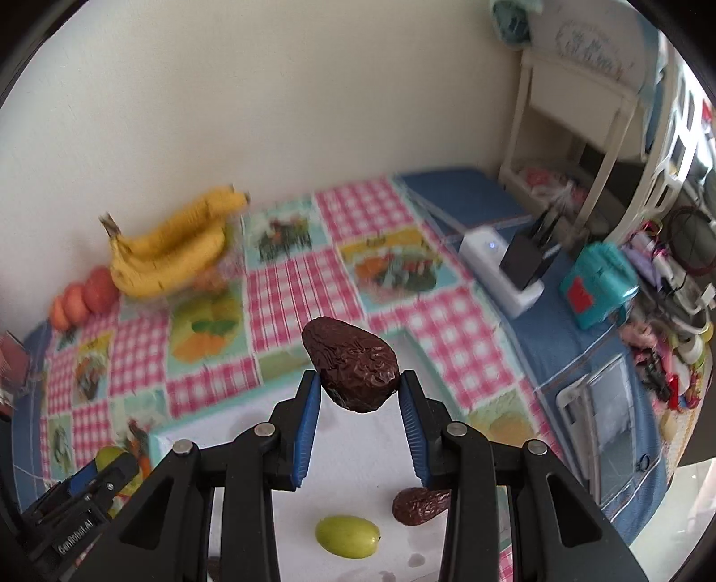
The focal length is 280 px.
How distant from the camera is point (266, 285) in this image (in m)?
0.320

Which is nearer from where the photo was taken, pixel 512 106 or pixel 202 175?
pixel 202 175

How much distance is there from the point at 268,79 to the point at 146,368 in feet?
1.315

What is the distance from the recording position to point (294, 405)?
0.285ft

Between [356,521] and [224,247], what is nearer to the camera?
[356,521]

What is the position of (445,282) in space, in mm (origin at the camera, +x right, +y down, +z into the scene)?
(100, -28, 296)

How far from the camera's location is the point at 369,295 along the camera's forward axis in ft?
0.966

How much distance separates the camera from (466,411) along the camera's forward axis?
231 mm

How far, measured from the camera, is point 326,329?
0.421 ft

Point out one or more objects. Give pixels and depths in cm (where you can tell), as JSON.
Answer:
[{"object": "date", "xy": [418, 506], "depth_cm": 16.5}, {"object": "teal box", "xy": [600, 281]}, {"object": "tray", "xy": [349, 466], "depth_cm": 21.0}, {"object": "cream shelf", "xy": [581, 112]}]

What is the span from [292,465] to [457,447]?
0.150 feet

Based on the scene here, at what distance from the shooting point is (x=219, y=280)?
11.54 inches

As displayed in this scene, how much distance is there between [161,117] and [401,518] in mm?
514

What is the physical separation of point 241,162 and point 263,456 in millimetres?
395

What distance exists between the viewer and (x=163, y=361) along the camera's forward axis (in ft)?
0.880

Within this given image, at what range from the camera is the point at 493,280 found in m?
0.285

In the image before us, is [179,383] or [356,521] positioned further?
[179,383]

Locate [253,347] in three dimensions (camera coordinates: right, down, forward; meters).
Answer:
(-0.108, 0.042, 0.272)
